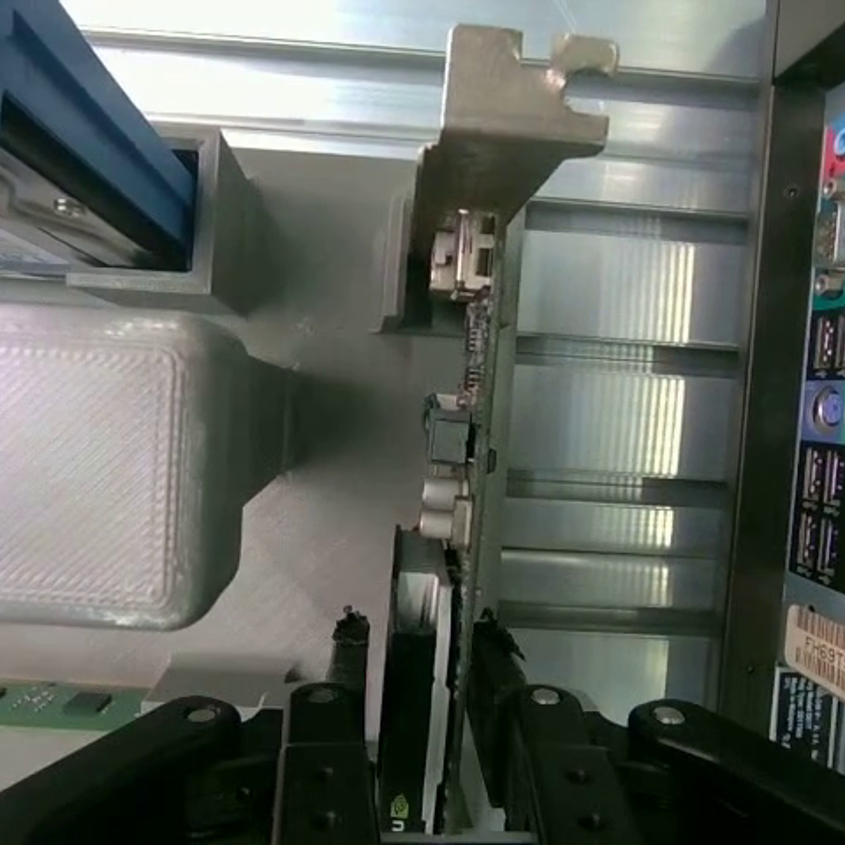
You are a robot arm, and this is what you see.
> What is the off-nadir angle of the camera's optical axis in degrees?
7
